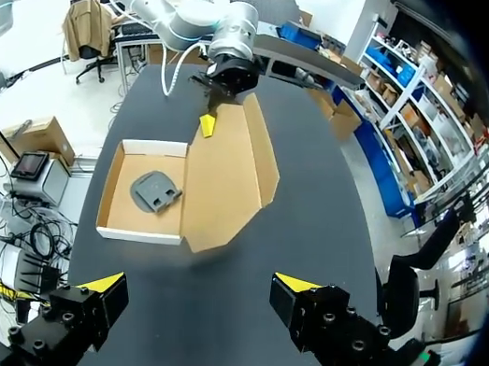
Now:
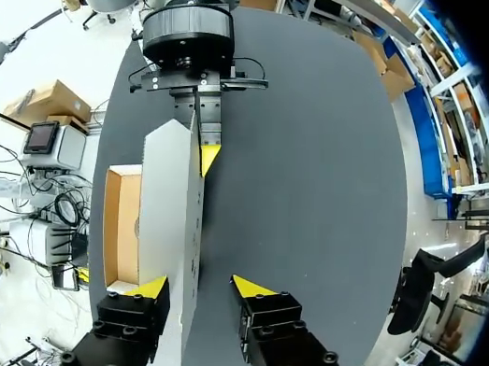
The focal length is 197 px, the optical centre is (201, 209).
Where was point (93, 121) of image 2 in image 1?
[75, 166]
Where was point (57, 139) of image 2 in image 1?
[45, 169]
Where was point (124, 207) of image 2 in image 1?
[123, 177]
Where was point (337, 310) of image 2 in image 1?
[321, 266]
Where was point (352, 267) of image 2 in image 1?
[319, 226]
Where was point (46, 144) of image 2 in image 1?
[34, 171]
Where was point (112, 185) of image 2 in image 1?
[117, 157]
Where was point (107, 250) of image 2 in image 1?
[104, 202]
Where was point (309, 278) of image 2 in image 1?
[282, 232]
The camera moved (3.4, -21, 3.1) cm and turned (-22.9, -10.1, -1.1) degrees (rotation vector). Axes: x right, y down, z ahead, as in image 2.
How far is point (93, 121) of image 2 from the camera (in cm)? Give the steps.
In image 1: (75, 166)
Lens distortion: too large to triangulate
Depth ≈ 109.5 cm
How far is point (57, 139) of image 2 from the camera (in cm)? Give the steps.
In image 1: (45, 169)
Lens distortion: too large to triangulate
Depth ≈ 80.0 cm
